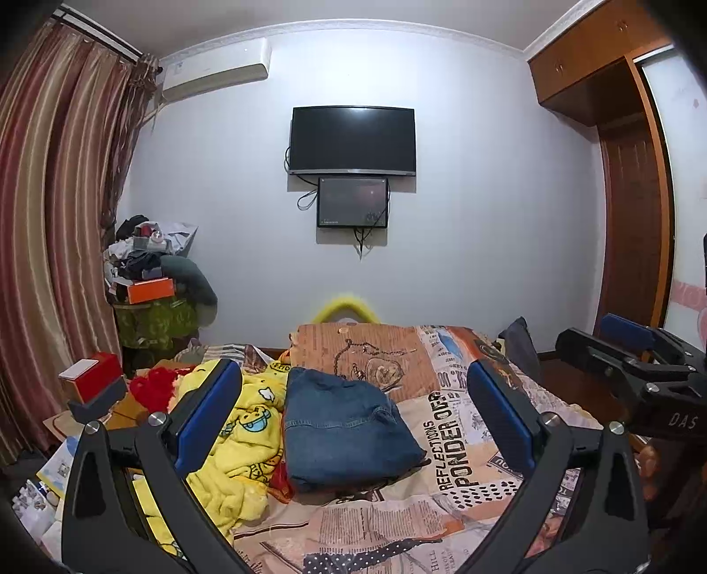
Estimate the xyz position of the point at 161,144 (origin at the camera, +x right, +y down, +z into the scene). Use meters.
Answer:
(-1.397, -1.018, 1.409)

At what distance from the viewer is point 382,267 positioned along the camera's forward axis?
161.5 centimetres

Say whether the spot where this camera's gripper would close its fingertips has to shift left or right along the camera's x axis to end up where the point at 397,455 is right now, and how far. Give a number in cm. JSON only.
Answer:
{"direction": "right", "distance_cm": 7.3}

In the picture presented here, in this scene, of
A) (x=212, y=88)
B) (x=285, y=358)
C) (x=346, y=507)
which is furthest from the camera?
(x=212, y=88)

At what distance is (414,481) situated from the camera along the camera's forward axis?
365 mm

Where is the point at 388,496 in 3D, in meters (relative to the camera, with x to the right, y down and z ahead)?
(0.057, 0.349, 0.342)

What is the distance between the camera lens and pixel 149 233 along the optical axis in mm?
1271

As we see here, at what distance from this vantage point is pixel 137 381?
47.4 centimetres

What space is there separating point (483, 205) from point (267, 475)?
1.740 metres

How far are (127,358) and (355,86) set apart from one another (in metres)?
2.241

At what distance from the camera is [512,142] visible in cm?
145.2

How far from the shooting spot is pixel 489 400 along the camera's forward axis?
9.8cm

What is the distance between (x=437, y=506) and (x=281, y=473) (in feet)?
0.952

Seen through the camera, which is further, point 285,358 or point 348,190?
point 348,190

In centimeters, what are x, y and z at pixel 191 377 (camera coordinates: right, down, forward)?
(-38.7, 22.1, 53.6)

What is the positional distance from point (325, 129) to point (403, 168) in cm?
50.1

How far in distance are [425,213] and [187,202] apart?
153.9 centimetres

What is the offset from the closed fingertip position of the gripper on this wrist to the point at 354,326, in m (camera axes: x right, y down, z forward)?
(0.001, 0.107, 0.787)

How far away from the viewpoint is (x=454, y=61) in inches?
52.20

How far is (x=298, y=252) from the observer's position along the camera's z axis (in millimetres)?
1588

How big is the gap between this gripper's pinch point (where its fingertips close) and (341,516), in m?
0.373

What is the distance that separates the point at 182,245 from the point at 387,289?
51.56 inches

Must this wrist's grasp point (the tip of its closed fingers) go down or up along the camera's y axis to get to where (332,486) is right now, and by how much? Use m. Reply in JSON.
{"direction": "down", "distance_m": 0.304}

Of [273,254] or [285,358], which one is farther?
[273,254]

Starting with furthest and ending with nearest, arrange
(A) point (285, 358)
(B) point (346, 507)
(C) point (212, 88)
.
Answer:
(C) point (212, 88) > (A) point (285, 358) > (B) point (346, 507)

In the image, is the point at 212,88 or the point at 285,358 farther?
the point at 212,88

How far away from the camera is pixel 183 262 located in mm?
1352
